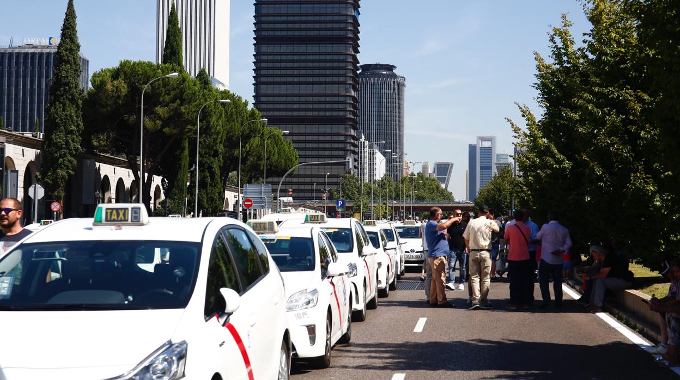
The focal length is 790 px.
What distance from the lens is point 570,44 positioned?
24031 millimetres

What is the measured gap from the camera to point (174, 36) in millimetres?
60781

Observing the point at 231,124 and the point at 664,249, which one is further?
the point at 231,124

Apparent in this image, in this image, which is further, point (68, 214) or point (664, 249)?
point (68, 214)

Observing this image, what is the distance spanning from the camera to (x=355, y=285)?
1167 cm

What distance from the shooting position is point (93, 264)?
4992 millimetres

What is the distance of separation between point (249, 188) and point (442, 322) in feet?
124

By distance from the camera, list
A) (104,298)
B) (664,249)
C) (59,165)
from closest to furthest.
(104,298) < (664,249) < (59,165)

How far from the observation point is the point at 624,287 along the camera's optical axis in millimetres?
13703

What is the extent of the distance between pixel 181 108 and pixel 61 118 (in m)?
7.75

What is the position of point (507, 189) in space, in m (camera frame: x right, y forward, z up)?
(16.10, 76.25, 0.03)

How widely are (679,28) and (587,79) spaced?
15.6 m

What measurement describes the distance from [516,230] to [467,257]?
3.92m

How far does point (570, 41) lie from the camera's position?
2416 centimetres

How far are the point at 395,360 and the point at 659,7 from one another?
4695 millimetres

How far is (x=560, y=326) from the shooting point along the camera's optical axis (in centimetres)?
1204

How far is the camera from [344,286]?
9.93m

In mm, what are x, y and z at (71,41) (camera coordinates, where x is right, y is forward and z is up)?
(-16249, 47938, 9005)

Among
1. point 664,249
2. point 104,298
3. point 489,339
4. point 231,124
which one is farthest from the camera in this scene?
point 231,124

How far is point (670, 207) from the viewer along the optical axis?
12.5 meters

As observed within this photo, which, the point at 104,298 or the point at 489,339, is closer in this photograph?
the point at 104,298

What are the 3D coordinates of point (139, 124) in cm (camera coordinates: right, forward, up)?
(-1325, 5250, 435)

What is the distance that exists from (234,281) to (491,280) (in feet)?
59.3
